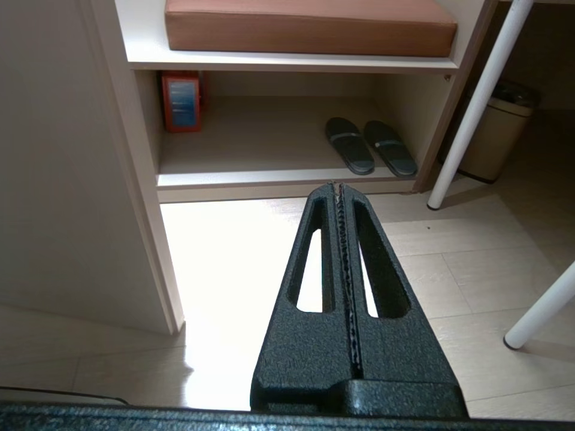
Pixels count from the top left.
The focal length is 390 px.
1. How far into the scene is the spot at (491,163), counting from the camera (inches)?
Approximately 51.1 in
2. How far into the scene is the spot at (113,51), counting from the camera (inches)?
Approximately 18.1 in
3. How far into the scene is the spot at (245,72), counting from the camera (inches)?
Approximately 55.1 in
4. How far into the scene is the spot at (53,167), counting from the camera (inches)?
Approximately 23.0 in
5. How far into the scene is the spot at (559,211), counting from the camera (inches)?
Approximately 49.1 in
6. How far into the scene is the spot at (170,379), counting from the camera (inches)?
Approximately 31.6 in
